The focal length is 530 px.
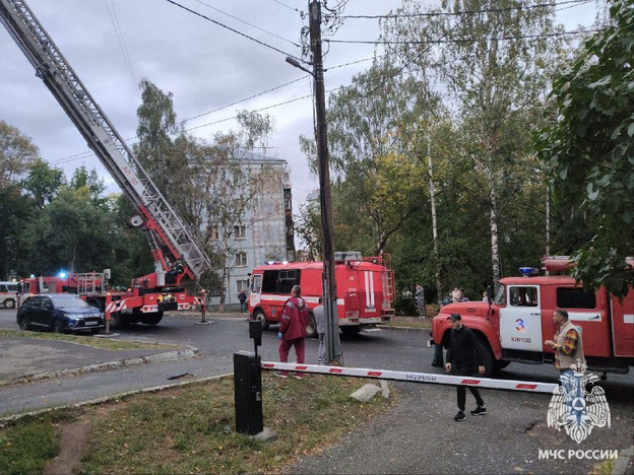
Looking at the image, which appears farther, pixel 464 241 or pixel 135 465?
pixel 464 241

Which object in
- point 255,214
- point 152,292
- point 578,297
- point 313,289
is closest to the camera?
point 578,297

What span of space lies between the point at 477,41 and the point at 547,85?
11.5 ft

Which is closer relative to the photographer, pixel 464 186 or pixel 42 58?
pixel 42 58

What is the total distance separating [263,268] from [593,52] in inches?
613

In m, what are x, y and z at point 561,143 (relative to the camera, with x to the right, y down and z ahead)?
(2.85, -1.09, 6.21)

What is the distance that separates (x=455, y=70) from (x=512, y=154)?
15.1 ft

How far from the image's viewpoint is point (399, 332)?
1984cm

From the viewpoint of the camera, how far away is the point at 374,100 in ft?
107

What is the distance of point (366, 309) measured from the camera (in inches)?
684

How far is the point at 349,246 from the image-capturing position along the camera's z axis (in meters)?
36.1

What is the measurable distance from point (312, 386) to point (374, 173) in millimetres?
22809

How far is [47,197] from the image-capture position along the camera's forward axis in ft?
180

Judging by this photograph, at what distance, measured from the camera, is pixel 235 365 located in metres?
7.12

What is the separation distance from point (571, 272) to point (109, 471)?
5943mm

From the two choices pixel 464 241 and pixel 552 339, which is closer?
pixel 552 339

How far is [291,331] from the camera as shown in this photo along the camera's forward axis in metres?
10.1

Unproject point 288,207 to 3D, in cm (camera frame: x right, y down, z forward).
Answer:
(-131, -136, 2416)

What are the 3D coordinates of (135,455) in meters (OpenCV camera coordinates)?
(-2.07, 2.49, 6.08)

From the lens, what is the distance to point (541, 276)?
10.5 meters

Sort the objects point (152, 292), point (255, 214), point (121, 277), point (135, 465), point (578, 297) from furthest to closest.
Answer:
point (121, 277) → point (255, 214) → point (152, 292) → point (578, 297) → point (135, 465)

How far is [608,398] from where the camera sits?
9109mm

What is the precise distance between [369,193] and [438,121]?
21.5 ft
